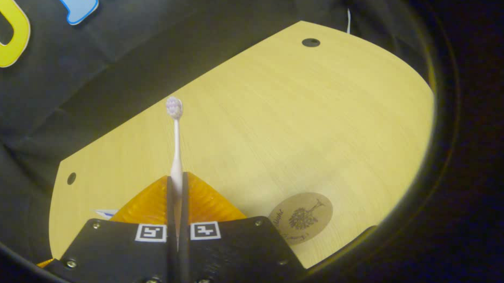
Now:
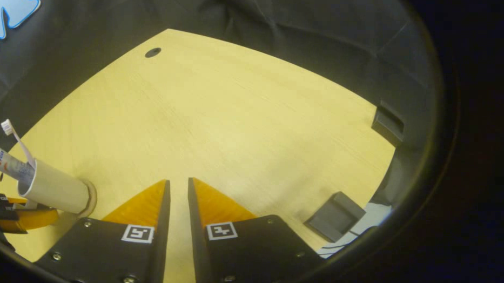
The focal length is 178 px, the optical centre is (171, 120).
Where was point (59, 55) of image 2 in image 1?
[195, 26]
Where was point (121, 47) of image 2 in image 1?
[262, 31]
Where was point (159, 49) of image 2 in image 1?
[316, 40]
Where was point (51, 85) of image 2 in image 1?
[176, 63]
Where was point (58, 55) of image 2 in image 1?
[194, 27]
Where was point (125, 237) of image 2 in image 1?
on the gripper
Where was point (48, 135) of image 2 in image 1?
[190, 127]
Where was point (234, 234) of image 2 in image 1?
on the gripper
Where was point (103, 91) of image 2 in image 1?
[272, 76]
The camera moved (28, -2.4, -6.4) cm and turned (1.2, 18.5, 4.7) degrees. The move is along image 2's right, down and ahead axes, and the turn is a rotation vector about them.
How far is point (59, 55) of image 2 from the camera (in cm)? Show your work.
In image 1: (195, 26)
Lens distortion: too large to triangulate
Depth by eye: about 47.0 cm
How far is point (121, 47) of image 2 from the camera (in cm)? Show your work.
In image 1: (262, 31)
Lens distortion: too large to triangulate
Depth by eye: about 57.1 cm
